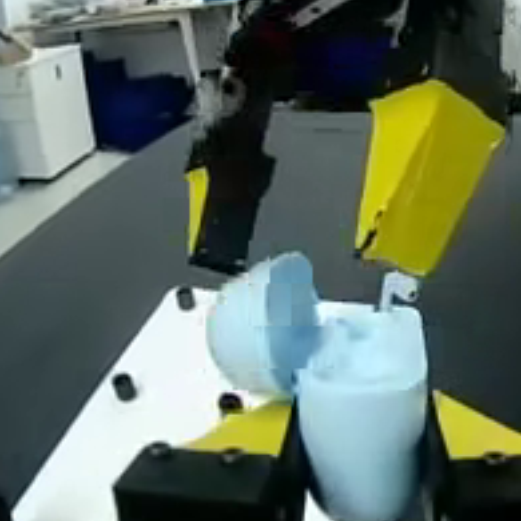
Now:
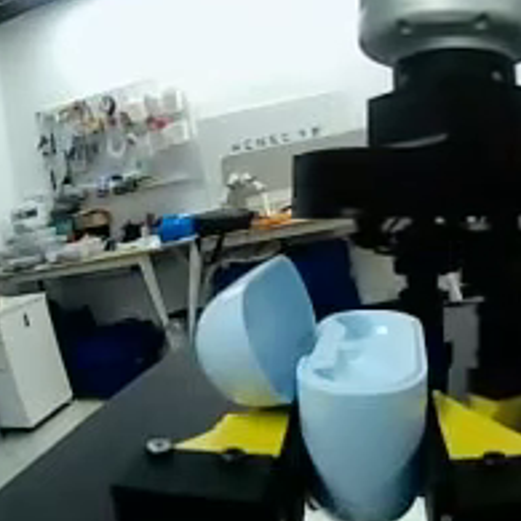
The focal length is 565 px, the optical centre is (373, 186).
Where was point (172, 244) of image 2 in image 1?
[215, 3]
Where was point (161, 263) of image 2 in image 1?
[201, 20]
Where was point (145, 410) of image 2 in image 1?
[146, 184]
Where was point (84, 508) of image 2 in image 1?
[67, 289]
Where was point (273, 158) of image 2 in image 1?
out of view
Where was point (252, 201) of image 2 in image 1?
out of view
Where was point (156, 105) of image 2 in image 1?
out of view
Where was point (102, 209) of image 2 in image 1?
out of view
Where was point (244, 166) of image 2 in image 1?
out of view
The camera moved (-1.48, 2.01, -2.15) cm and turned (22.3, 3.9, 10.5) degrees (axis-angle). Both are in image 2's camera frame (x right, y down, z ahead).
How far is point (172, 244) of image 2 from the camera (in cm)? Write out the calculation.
Match in image 1: (215, 3)
Lens distortion: too large to triangulate
Depth: about 261.4 cm
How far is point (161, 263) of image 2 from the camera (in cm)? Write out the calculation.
Match in image 1: (201, 20)
Lens distortion: too large to triangulate
Depth: about 299.0 cm
